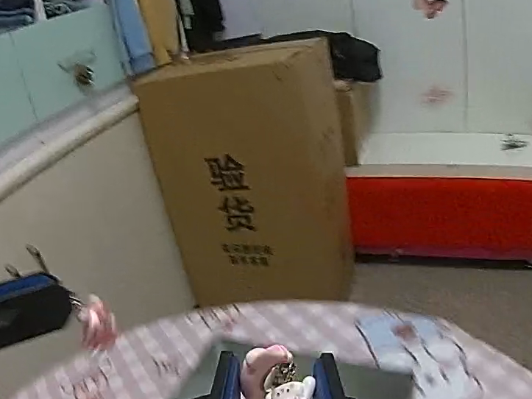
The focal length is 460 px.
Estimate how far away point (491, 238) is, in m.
1.361
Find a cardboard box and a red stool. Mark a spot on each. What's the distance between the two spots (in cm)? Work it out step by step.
Cardboard box: pixel (355, 107), depth ≈ 137.5 cm
Red stool: pixel (395, 214), depth ≈ 142.9 cm
Gap across the image ≈ 36.1 cm
Depth gap = 142.9 - 137.5 = 5.4 cm
Straight-line distance = sqrt(gap across the image^2 + depth gap^2) = sqrt(36.1^2 + 5.4^2) = 36.5 cm
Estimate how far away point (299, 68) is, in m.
0.958
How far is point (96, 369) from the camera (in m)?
0.400
